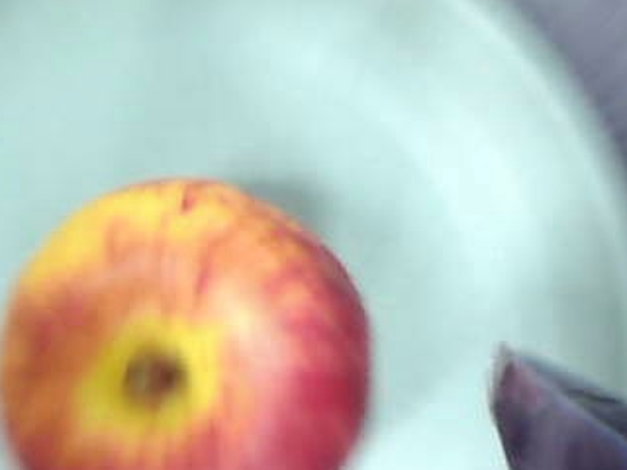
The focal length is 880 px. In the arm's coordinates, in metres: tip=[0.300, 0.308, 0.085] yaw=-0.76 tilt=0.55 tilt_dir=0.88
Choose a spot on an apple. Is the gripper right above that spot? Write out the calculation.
Apple: at (181, 367)
Where the gripper would land: (191, 367)
Offset right in the image ≈ -0.001 m
Offset up in the image ≈ 0.000 m
Image right, in the arm's axes = (cos(yaw), sin(yaw)) = (cos(-0.76), sin(-0.76)) = (0.725, -0.689)
Image up, in the arm's axes = (-sin(yaw), cos(yaw)) = (0.689, 0.725)
Move = offset right × image right + offset up × image up = -0.001 × (0.725, -0.689) + 0.000 × (0.689, 0.725) = (-0.001, 0.001) m
New position = tip + move = (0.300, 0.308) + (-0.001, 0.001) = (0.299, 0.309) m
Length of the move = √((-0.001)² + 0.001²) = 0.001 m
Lined up (within 0.02 m)? 0.001 < 0.02, so yes
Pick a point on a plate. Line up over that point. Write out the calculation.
Plate: at (471, 140)
Where the gripper would land: (191, 367)
Offset right in the image ≈ 0.059 m
Offset up in the image ≈ 0.049 m
Image right, in the arm's axes = (cos(yaw), sin(yaw)) = (cos(-0.76), sin(-0.76)) = (0.725, -0.689)
Image up, in the arm's axes = (-sin(yaw), cos(yaw)) = (0.689, 0.725)
Move = offset right × image right + offset up × image up = 0.059 × (0.725, -0.689) + 0.049 × (0.689, 0.725) = (0.077, -0.005) m
New position = tip + move = (0.300, 0.308) + (0.077, -0.005) = (0.377, 0.303) m
Length of the move = √(0.077² + (-0.005)²) = 0.077 m
Lined up before moving (within 0.02 m)? 0.077 ≥ 0.02, so no
